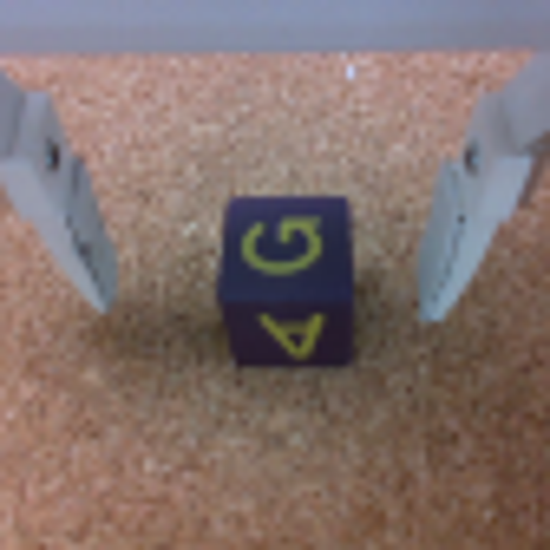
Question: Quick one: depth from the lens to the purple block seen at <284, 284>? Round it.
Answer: Around 7 in

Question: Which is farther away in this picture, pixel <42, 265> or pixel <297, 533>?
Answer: Pixel <42, 265>

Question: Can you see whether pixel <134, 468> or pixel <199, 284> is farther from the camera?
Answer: Pixel <199, 284>

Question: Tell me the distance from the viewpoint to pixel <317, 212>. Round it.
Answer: Around 7 in

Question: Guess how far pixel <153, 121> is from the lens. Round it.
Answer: Around 11 in

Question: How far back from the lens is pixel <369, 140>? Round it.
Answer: Around 10 in

